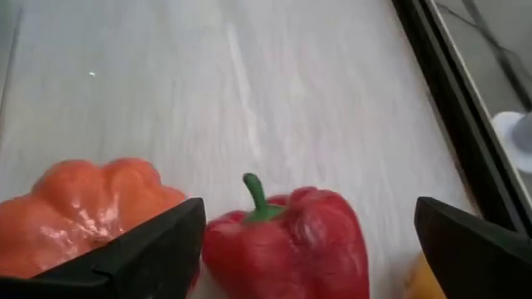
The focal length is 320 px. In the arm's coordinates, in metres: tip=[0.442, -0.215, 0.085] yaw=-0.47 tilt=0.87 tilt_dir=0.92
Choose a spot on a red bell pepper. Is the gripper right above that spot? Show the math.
Red bell pepper: at (292, 254)
Going straight down, the gripper lands at: (299, 224)
Error right in the image ~ -0.002 m
Error up in the image ~ -0.010 m
Image right, in the arm's axes = (cos(yaw), sin(yaw)) = (cos(-0.47), sin(-0.47)) = (0.892, -0.453)
Image up, in the arm's axes = (-sin(yaw), cos(yaw)) = (0.453, 0.892)
Move = error right * image right + error up * image up = -0.002 * (0.892, -0.453) + (-0.010) * (0.453, 0.892) = (-0.006, -0.008) m
Target = tip + move = (0.442, -0.215) + (-0.006, -0.008) = (0.436, -0.223) m
Length of the move = sqrt((-0.006)**2 + (-0.008)**2) = 0.010 m
Lined up (within 0.02 m)? 0.010 < 0.02, so yes
